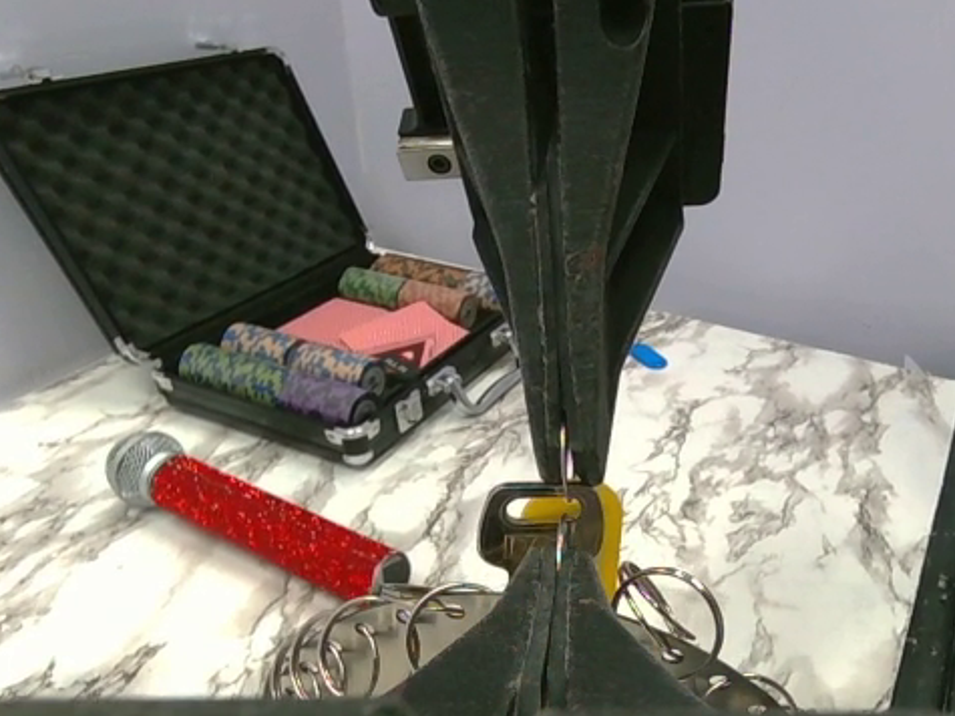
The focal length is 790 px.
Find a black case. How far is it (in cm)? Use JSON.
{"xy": [179, 186], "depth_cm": 66.7}
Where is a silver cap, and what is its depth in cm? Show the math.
Pixel: (139, 453)
Endpoints: (118, 498), (158, 432)
Apparent size = √((158 − 118)² + (498 − 432)²) = 77 px
Physical size ≈ 4.9 cm
Distance = focal length × physical size ÷ apparent size = 790 × 4.9 ÷ 77 = 50.3 cm
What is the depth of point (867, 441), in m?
0.636
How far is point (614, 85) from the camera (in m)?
0.132
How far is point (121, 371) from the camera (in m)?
0.691
